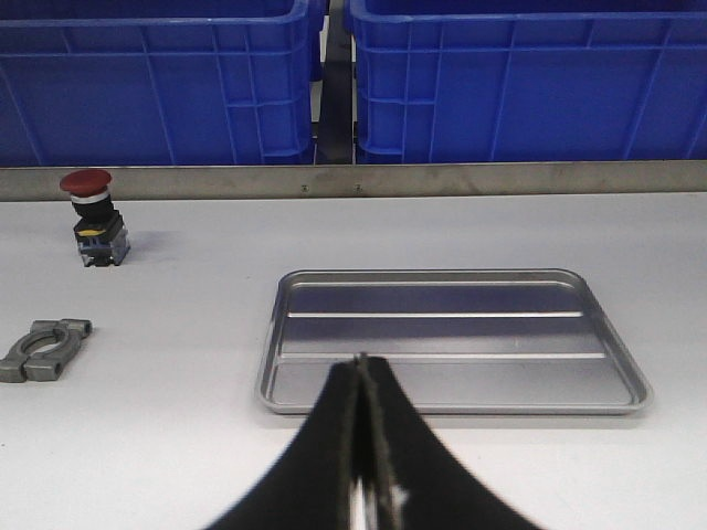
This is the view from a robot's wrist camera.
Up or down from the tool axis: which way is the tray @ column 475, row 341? Down
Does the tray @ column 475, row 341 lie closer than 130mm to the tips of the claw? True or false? False
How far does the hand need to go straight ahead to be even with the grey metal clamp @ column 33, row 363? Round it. 0.20m
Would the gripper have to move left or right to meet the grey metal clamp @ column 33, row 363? Left
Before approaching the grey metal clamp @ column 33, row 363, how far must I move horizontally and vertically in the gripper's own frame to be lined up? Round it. 0.20m to the left; 0.12m down
